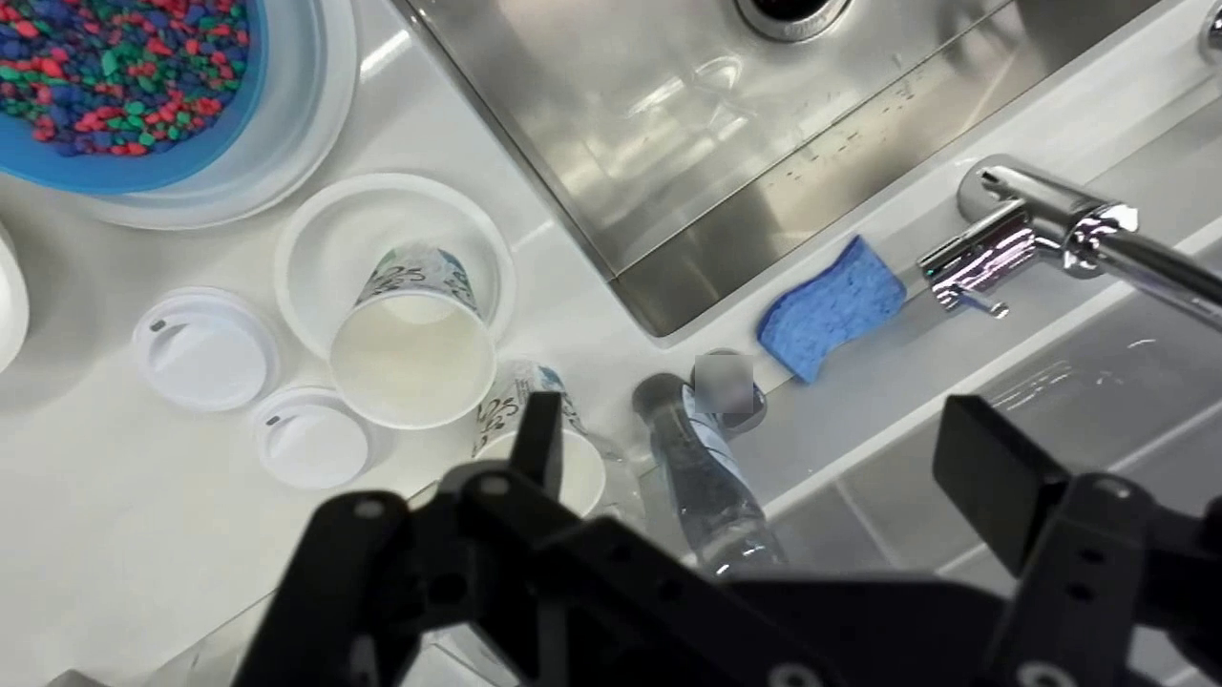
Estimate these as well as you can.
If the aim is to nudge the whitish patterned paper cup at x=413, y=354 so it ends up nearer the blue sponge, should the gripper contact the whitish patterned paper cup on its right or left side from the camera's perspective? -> left
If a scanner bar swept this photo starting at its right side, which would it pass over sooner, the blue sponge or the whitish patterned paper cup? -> the blue sponge
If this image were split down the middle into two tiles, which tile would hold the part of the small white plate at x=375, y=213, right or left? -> left
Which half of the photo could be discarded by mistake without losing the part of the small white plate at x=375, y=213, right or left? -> right
